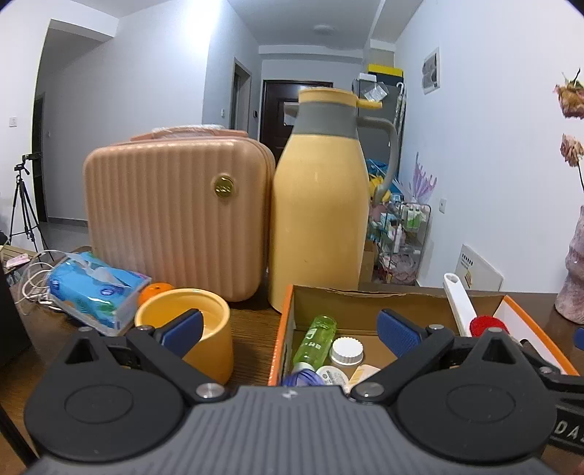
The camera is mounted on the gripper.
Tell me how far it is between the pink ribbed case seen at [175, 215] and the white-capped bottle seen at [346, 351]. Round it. 28 centimetres
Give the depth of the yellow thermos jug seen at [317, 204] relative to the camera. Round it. 33 centimetres
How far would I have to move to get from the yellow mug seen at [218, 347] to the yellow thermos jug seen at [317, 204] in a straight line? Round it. 20 centimetres
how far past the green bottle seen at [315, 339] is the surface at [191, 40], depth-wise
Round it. 173 centimetres
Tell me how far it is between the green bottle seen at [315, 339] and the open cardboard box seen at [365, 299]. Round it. 8 centimetres
